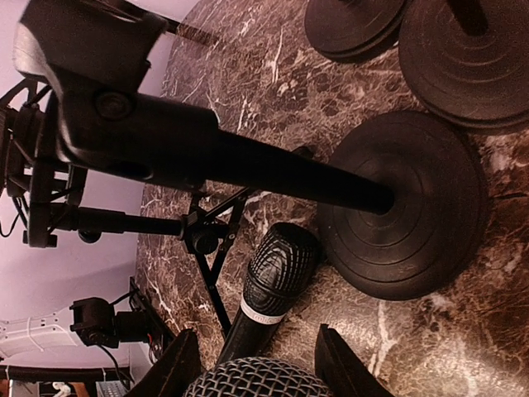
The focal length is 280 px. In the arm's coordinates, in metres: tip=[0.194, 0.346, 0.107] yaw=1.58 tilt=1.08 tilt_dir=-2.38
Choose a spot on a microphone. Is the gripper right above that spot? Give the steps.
Microphone: at (282, 268)
Where the gripper would land: (257, 342)
Error right in the image ≈ -0.054 m, ignoring height (the point only appears right of the landing spot because of the viewpoint)
Error up in the image ≈ 0.028 m
Image right, in the arm's axes = (cos(yaw), sin(yaw)) = (cos(1.58), sin(1.58)) = (-0.009, 1.000)
Image up, in the arm's axes = (-sin(yaw), cos(yaw)) = (-1.000, -0.009)
Move = error right · image right + error up · image up = -0.054 · (-0.009, 1.000) + 0.028 · (-1.000, -0.009) = (-0.028, -0.054) m
New position = tip + move = (0.194, 0.346) + (-0.028, -0.054) = (0.166, 0.292) m
Distance to move = √((-0.028)² + (-0.054)²) = 0.061 m
Lined up (within 0.02 m)? 0.061 ≥ 0.02, so no
